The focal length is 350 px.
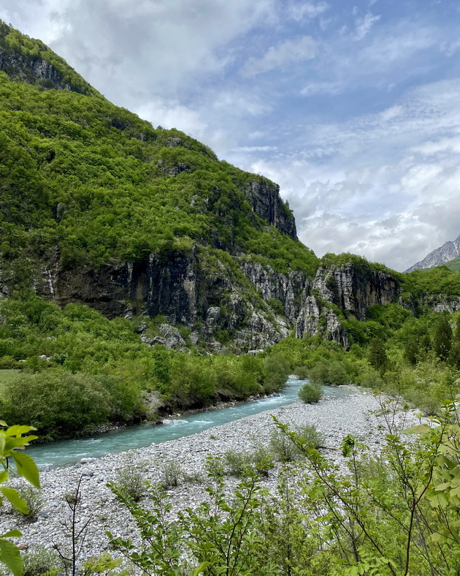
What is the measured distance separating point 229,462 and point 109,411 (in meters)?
15.2

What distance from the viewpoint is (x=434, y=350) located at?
4878cm

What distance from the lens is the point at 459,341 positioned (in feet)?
144

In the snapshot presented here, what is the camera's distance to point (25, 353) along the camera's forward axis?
37625mm

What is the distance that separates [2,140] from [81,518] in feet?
281

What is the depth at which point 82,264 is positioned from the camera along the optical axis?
244 feet

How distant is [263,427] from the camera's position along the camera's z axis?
25484 mm

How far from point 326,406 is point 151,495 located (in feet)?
94.4

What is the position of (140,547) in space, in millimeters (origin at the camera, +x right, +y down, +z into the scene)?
(-1971, 5719, 7734)

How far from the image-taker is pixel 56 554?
806 centimetres

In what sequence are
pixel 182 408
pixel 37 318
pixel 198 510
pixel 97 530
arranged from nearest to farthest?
pixel 198 510 < pixel 97 530 < pixel 182 408 < pixel 37 318

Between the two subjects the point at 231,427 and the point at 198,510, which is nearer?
the point at 198,510

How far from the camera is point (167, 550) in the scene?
4117mm

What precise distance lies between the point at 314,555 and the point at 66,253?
76.4 m

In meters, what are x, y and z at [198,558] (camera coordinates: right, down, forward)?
(-0.31, 2.71, 3.52)

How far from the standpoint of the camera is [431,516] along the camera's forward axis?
5672mm

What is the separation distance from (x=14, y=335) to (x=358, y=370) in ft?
184

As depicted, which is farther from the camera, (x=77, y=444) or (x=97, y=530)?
(x=77, y=444)

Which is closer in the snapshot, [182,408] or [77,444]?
[77,444]

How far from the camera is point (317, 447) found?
17375 millimetres

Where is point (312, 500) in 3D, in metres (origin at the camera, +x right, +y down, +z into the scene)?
(1.37, 3.53, 5.85)

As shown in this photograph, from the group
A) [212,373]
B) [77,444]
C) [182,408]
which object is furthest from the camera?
[212,373]

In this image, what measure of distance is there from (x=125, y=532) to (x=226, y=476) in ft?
16.9
